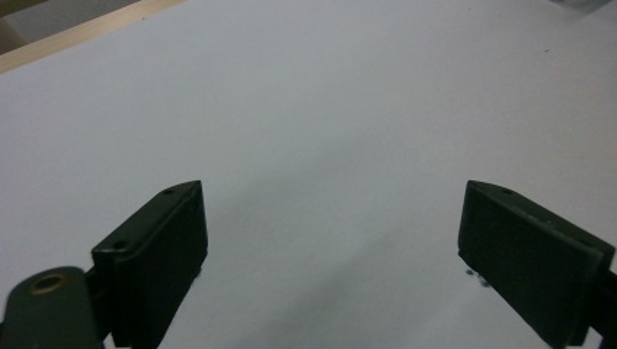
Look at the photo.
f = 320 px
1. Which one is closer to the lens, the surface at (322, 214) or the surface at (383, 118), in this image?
surface at (322, 214)
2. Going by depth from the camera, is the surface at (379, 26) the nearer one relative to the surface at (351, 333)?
no
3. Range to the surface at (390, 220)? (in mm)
175
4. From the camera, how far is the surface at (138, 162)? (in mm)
219
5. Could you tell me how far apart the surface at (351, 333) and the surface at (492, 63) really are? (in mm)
215
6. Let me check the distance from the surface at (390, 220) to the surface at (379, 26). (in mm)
188
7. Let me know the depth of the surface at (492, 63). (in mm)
234
